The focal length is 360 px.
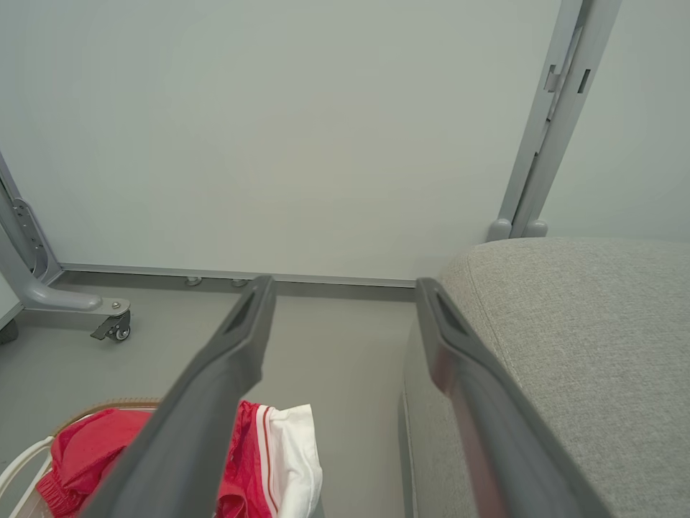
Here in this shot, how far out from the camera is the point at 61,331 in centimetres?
72.1

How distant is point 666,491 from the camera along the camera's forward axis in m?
0.189

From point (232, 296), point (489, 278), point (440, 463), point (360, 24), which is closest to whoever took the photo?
point (440, 463)

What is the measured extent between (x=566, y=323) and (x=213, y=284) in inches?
30.17

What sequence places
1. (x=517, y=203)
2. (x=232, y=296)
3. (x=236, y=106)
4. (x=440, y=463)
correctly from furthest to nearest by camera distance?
(x=232, y=296), (x=517, y=203), (x=236, y=106), (x=440, y=463)

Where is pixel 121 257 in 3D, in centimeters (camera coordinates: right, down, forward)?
(-50.2, -0.4, 76.7)

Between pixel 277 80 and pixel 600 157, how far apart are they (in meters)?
0.573

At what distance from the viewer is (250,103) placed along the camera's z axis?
58.7 centimetres

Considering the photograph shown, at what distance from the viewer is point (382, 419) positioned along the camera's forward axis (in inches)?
23.32

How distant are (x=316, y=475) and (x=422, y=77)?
1.882 feet

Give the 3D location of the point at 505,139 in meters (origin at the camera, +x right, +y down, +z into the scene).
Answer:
(0.277, -0.207, 0.615)

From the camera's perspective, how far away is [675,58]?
20.98 inches

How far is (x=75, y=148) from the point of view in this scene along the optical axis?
2.063ft

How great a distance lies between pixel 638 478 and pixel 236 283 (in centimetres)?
79.8

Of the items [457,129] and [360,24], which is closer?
[360,24]

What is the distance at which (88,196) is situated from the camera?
2.249ft

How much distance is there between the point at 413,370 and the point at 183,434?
41.7 cm

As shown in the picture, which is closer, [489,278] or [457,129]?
[489,278]

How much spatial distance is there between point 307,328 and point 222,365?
695mm

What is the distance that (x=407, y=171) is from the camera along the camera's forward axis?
64.9cm

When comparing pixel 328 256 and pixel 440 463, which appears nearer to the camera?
pixel 440 463

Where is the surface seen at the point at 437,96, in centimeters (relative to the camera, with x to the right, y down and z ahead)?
(15.1, -26.5, 57.9)

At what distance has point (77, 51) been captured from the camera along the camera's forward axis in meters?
0.538
